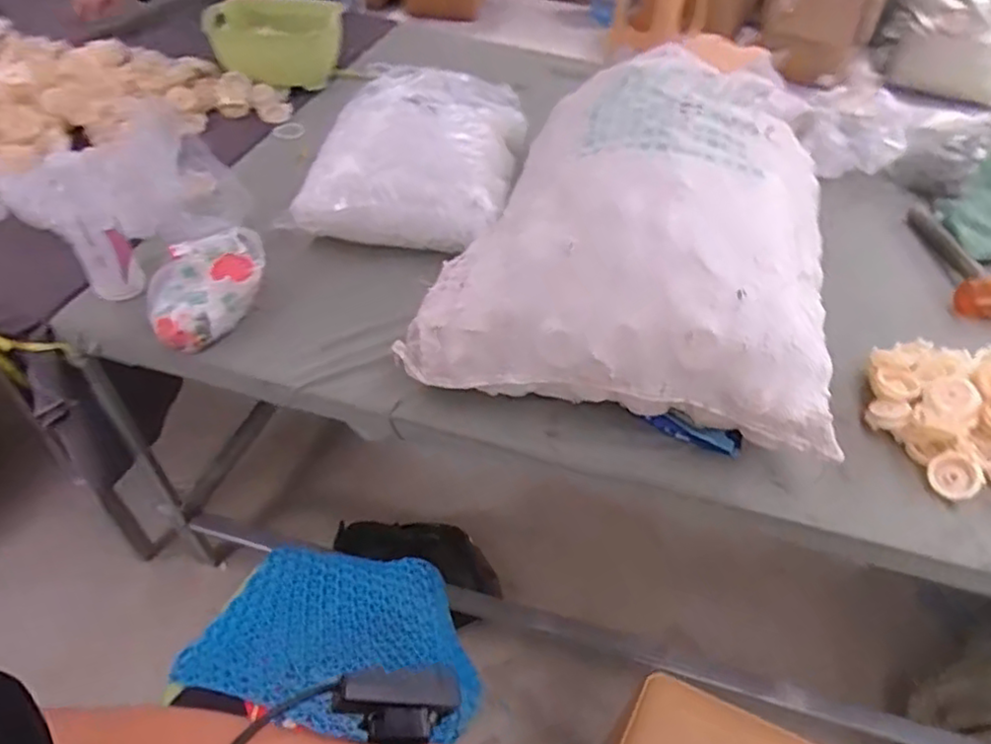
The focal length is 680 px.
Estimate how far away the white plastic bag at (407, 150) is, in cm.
109.9
